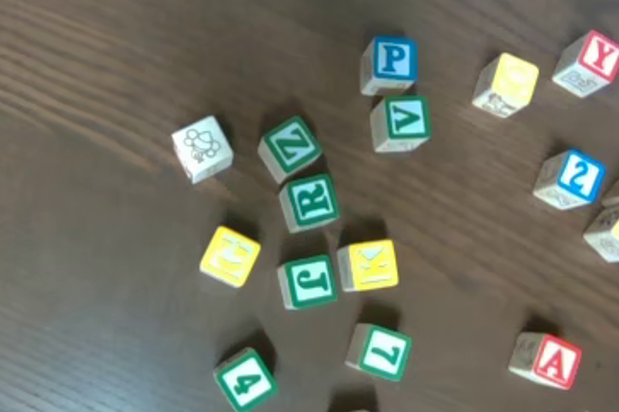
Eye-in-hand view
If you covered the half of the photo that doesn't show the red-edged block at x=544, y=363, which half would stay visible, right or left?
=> Right
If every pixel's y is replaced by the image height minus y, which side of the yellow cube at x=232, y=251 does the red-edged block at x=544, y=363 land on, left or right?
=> Right
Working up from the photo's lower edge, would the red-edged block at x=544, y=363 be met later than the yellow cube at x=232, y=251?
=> No
